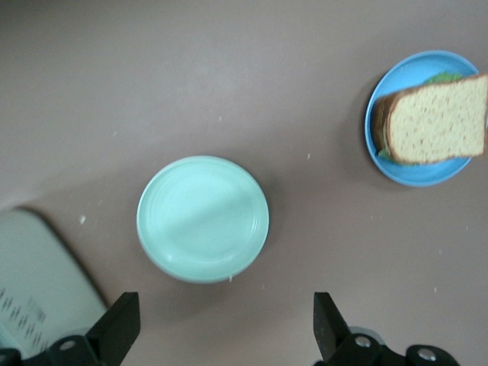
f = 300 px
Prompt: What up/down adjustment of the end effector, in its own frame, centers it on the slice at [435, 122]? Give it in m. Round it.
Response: 0.13 metres up

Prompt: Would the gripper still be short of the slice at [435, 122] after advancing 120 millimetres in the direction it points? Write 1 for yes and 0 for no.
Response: 1

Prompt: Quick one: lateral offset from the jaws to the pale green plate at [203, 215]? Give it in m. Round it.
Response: 0.06 metres left

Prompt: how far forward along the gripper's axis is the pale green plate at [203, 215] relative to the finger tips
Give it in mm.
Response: ~301 millimetres

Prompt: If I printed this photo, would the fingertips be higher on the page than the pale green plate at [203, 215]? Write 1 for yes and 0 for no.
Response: 0

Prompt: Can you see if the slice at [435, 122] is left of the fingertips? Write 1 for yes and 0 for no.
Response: 0

